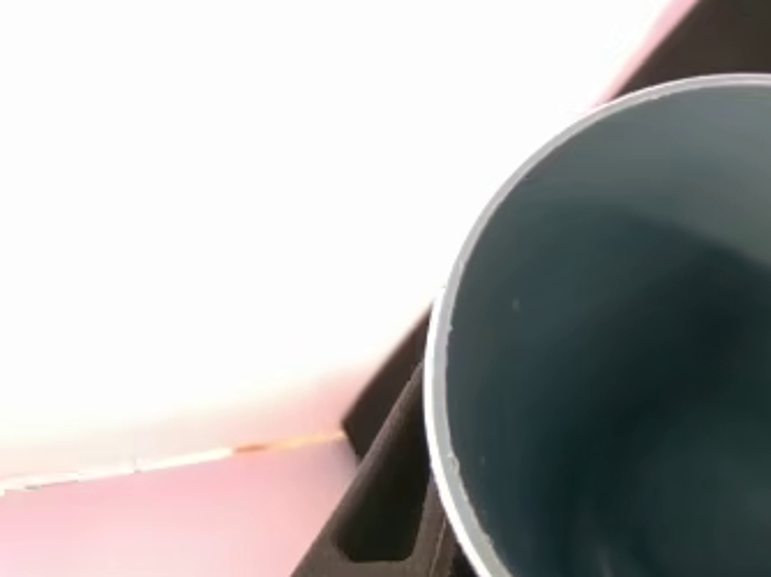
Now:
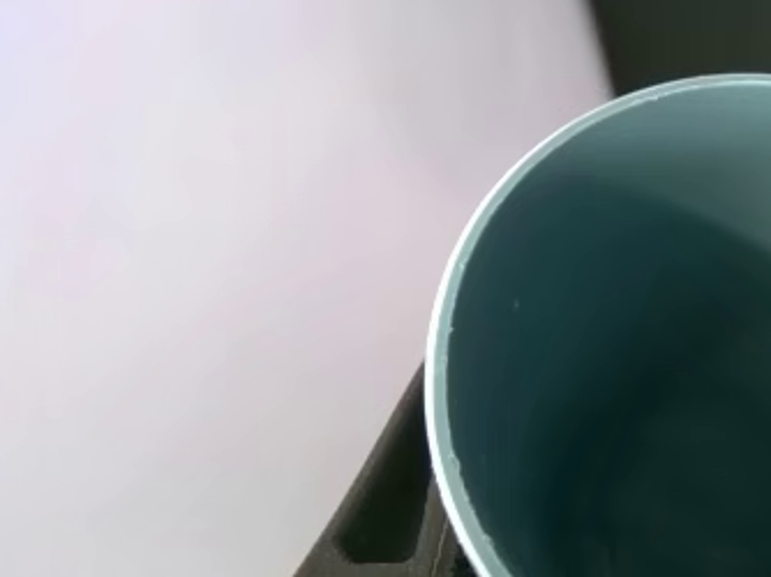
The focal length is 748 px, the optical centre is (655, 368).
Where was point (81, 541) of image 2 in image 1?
out of view
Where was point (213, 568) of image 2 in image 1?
out of view
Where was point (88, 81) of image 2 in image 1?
out of view
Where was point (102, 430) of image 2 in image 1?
out of view
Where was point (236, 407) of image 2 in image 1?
out of view
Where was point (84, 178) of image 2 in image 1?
out of view
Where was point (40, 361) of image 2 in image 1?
out of view
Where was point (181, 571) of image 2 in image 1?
out of view
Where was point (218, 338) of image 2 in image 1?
out of view
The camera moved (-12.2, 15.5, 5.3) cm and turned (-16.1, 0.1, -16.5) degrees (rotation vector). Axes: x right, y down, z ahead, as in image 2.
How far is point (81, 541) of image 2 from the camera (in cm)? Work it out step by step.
Match in image 1: out of view, so can't triangulate
Estimated depth ~ 35.9 cm
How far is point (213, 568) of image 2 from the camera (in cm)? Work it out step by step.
Match in image 1: out of view, so can't triangulate
Estimated depth ~ 38.2 cm
